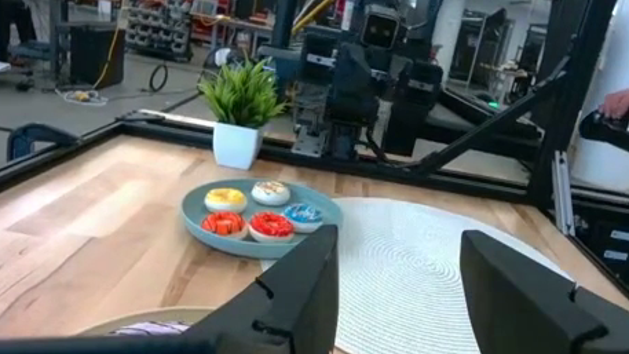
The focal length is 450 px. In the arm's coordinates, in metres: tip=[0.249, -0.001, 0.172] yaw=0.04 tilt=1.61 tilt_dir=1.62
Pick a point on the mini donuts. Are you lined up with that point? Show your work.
Mini donuts: pixel (274, 227)
Going straight down, the gripper lands: below the picture
Gap right in the picture: about -0.069 m
Gap up in the picture: about 0.274 m
Picture right, in the arm's axes = (cos(yaw), sin(yaw)) = (cos(0.04), sin(0.04)) = (0.999, 0.040)
Picture up, in the arm's axes = (-sin(yaw), cos(yaw)) = (-0.040, 0.999)
Move = gap right * picture right + gap up * picture up = -0.069 * (0.999, 0.040) + 0.274 * (-0.040, 0.999) = (-0.080, 0.271) m
Goal = tip + move = (0.249, -0.001) + (-0.080, 0.271) = (0.169, 0.270) m
Length of the move = sqrt((-0.080)^2 + 0.271^2) = 0.283 m
Lined up (within 0.02 m)? 0.283 >= 0.02, so no
